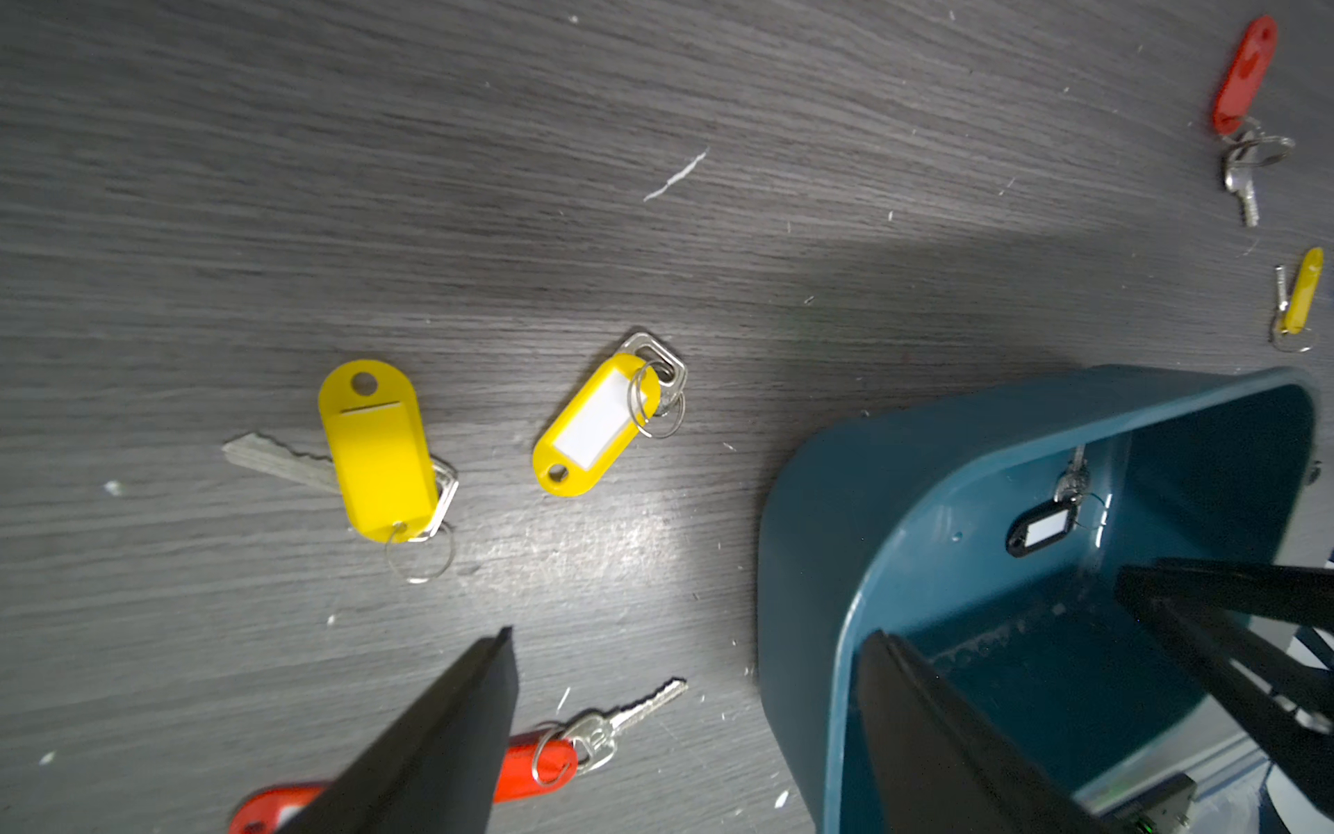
camera-to-yellow-tagged key seen at 368,397 distance (mm): 123
the yellow-tagged key seen at 368,397 measured length (mm): 49
